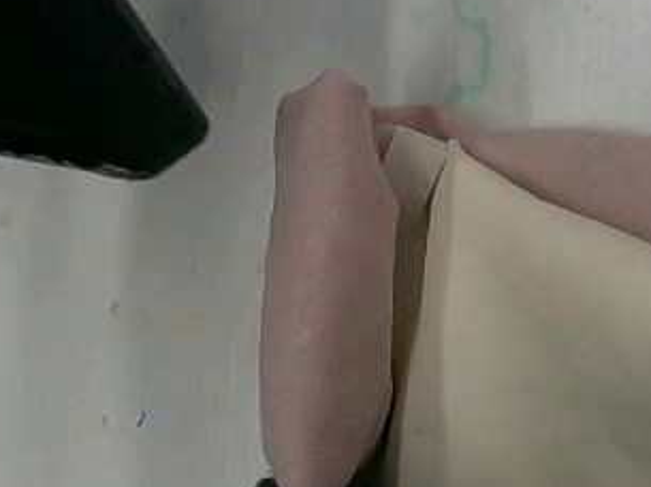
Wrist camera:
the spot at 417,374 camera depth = 0.134 m.
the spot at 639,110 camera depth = 0.127 m.
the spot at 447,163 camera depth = 0.140 m.
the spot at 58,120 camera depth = 0.112 m.
